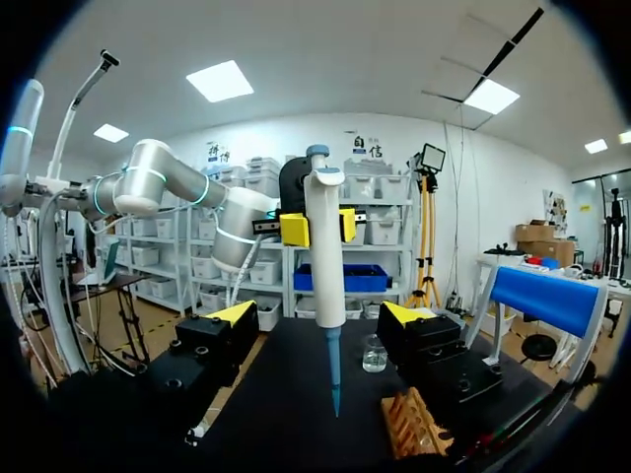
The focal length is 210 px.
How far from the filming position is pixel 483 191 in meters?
2.25

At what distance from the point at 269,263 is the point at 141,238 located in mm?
1945

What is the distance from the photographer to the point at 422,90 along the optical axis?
1710mm

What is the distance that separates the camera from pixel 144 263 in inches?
83.33

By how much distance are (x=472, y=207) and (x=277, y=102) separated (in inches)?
113.55

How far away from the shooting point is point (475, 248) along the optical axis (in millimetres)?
2248

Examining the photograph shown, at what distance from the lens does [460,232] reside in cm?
226.8

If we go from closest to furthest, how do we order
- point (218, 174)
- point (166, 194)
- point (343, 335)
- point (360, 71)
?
point (343, 335)
point (360, 71)
point (166, 194)
point (218, 174)

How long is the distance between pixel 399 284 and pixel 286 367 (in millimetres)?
1843

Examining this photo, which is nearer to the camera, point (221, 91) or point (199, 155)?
point (221, 91)

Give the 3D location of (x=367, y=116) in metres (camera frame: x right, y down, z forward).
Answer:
(0.620, -1.484, 2.379)

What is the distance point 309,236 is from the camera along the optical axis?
0.509 ft

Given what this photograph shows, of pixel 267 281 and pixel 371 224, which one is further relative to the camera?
pixel 267 281

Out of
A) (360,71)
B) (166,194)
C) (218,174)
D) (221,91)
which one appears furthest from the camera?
(218,174)

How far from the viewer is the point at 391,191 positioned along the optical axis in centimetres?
183.9

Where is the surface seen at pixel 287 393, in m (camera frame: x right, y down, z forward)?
(-0.067, 0.340, 0.330)

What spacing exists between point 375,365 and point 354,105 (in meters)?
2.65

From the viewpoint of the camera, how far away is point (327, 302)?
15.3 centimetres

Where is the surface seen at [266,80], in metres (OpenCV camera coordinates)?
(-0.556, -1.576, 1.717)

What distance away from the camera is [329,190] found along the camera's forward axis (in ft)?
0.49

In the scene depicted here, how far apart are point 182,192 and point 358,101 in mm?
2332

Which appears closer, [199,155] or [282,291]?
[282,291]

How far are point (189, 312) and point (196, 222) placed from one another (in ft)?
3.83
